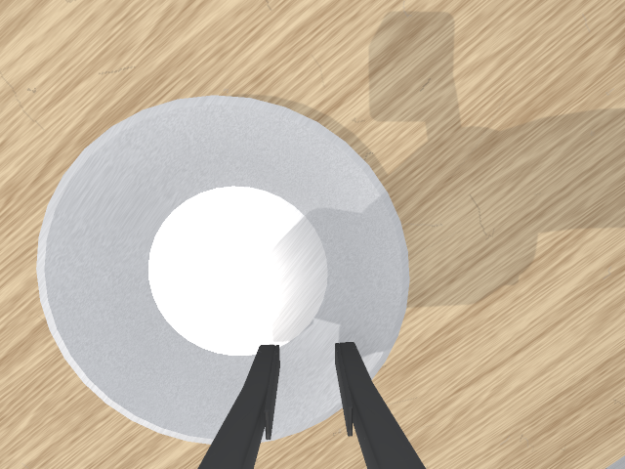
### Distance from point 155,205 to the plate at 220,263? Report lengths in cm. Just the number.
3.8

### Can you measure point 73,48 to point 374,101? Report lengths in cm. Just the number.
13.1

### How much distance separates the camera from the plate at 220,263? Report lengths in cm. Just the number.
13.7

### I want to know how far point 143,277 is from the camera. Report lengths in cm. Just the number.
13.5

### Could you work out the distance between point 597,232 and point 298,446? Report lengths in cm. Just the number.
20.1

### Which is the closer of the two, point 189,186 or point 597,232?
point 189,186

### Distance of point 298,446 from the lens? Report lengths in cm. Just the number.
16.3

